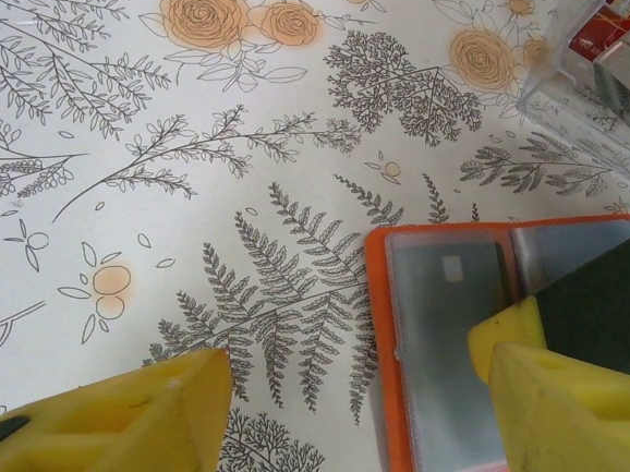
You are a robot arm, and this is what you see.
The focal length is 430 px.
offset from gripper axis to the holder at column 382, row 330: right: 1.0 cm / down: 4.5 cm
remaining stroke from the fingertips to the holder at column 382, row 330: 6.3 cm
